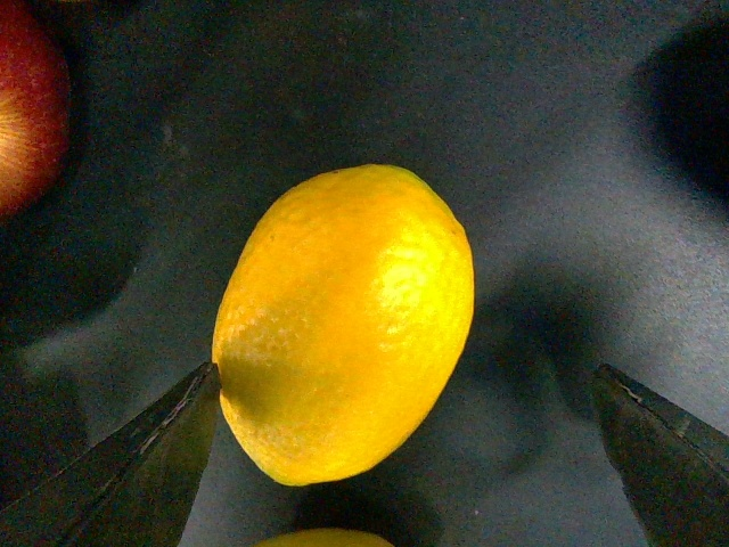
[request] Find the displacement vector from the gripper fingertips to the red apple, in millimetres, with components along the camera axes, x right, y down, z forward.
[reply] (-102, -82, 28)
